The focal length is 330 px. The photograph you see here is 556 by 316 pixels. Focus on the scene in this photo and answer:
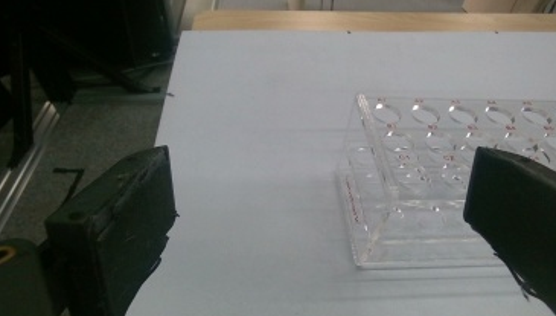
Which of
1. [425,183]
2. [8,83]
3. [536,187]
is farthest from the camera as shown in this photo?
[8,83]

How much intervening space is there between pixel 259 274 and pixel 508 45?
41.9 cm

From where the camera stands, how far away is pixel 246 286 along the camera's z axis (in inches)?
7.58

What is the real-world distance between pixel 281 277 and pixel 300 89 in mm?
188

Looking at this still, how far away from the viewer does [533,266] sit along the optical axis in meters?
0.073

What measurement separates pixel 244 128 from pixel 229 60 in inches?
4.26

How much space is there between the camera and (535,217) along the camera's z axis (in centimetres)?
7.3

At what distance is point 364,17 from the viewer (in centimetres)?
48.1

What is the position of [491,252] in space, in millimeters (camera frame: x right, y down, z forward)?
(140, 62, 213)

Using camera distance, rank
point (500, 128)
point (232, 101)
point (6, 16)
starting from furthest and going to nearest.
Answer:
point (6, 16) > point (232, 101) > point (500, 128)

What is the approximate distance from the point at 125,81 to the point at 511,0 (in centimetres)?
180.9

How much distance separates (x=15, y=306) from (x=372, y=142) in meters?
0.159

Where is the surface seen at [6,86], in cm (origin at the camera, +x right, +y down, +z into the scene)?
(-93.0, -24.6, 114.3)

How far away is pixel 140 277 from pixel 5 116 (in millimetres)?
1421

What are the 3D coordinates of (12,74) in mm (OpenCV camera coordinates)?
(-867, -275, 1090)

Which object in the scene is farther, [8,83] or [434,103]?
[8,83]

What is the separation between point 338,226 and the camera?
22.2 centimetres

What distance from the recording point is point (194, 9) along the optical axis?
1.927 meters

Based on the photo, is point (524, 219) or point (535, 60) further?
point (535, 60)

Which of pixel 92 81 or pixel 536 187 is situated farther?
pixel 92 81

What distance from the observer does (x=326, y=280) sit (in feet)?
0.646

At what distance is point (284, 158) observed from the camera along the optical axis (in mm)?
262

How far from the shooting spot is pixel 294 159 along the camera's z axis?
261 mm
